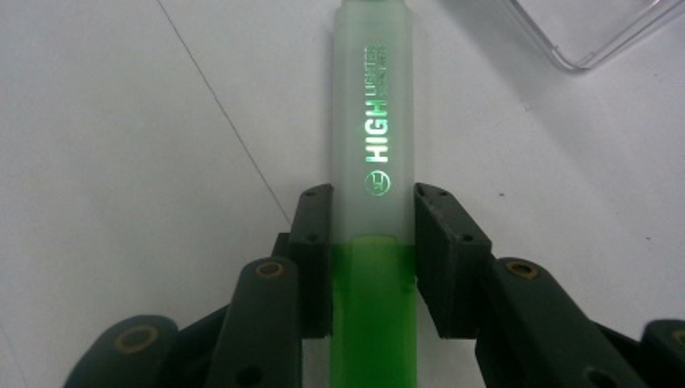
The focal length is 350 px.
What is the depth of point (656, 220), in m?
0.110
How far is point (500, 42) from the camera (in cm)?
12.1
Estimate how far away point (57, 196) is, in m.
0.113
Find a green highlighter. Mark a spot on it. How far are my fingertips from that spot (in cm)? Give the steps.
Where the fingertips would meet: pixel (369, 214), depth ≈ 11.2 cm
Green highlighter: pixel (374, 285), depth ≈ 7.8 cm
Ahead = object depth - fingertip depth = 7.8 - 11.2 = -3.4 cm
Right of the fingertips ≈ -0.2 cm
Down from the fingertips ≈ 1.4 cm
Straight-line distance = sqrt(ahead^2 + right^2 + down^2) = sqrt((-3.4)^2 + (-0.2)^2 + 1.4^2) = 3.7 cm
